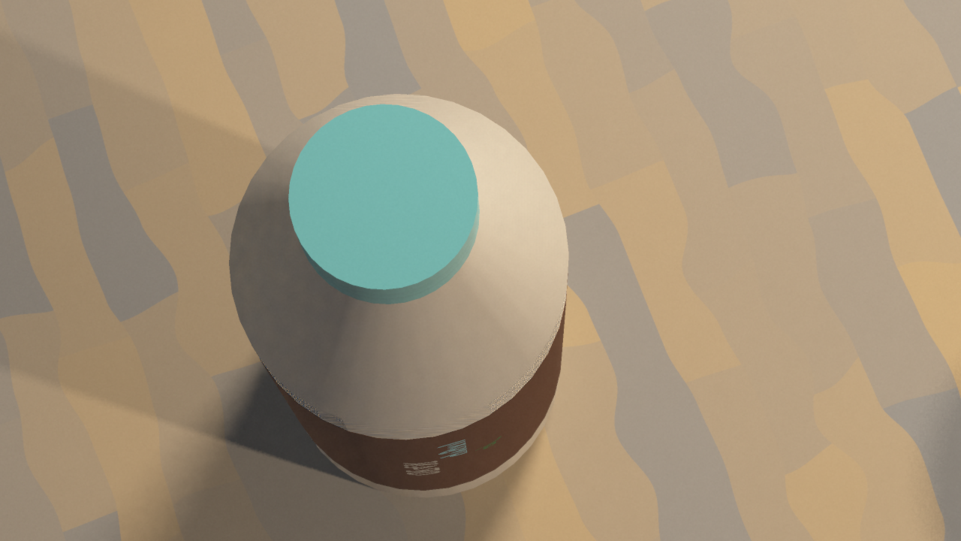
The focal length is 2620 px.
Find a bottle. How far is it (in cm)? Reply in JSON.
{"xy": [406, 290], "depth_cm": 41.4}
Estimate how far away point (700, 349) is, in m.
0.576
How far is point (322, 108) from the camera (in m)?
0.588
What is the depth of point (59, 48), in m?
0.592
